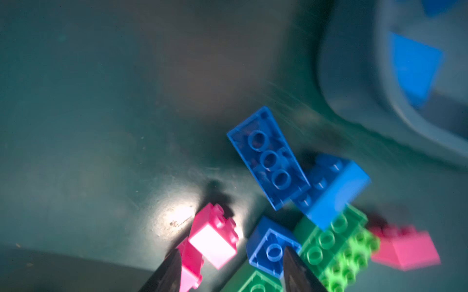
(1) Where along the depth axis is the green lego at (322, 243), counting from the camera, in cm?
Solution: I'd estimate 13.6 cm.
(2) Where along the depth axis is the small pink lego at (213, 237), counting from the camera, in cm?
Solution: I'd estimate 11.7 cm.
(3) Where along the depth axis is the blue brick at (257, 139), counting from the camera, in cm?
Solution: I'd estimate 11.8 cm.
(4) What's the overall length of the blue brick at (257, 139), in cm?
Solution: I make the blue brick at (257, 139) about 6.6 cm.
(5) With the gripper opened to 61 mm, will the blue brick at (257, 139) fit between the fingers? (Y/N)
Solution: Y
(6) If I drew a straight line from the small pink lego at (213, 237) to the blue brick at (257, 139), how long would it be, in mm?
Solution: It's about 73 mm.
